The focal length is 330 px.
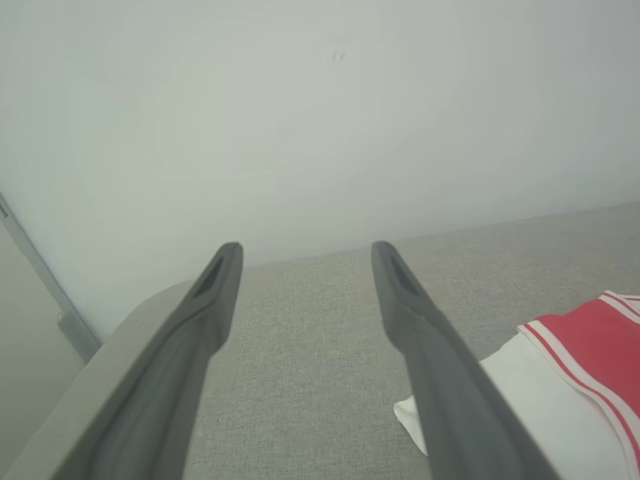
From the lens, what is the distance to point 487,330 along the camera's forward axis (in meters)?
0.284

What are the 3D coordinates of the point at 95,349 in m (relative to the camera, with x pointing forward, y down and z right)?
(0.824, 0.280, -0.577)

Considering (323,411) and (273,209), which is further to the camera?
(273,209)

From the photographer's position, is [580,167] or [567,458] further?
[580,167]

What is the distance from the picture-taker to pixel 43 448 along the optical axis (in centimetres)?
29.3

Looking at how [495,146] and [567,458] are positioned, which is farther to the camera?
[495,146]

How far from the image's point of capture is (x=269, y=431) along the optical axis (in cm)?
24.9

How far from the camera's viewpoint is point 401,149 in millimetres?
586

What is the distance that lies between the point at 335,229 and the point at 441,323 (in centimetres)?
59.1

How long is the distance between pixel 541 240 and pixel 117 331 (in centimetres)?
56.9

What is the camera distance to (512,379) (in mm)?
240

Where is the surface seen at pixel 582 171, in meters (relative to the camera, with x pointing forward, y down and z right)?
(0.598, -0.130, 0.496)

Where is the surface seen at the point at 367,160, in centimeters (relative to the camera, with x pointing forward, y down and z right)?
(59.7, -14.7, 8.8)

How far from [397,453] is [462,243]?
0.285 m

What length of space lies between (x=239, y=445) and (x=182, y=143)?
51.6 cm

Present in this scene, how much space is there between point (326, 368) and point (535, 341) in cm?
17.3

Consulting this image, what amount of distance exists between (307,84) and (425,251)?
34.0 centimetres

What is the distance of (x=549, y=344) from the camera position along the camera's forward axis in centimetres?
25.5

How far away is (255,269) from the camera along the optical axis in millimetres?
499

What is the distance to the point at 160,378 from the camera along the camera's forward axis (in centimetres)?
6.5

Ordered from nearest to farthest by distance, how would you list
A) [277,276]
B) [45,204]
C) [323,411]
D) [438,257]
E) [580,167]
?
[323,411] → [438,257] → [277,276] → [580,167] → [45,204]

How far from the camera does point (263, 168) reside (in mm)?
608

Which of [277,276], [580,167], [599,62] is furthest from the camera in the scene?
[580,167]
